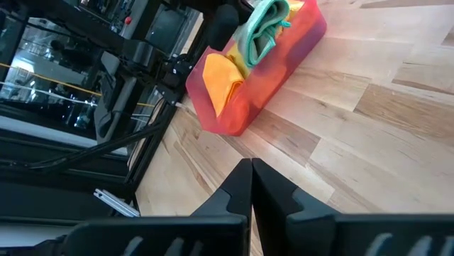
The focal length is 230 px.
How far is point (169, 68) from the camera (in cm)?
63.3
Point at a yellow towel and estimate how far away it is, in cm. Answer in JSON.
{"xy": [223, 77], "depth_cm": 40.7}
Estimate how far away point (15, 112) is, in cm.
283.7
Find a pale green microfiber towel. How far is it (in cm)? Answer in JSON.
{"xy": [256, 40], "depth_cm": 33.3}
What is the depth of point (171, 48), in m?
3.411
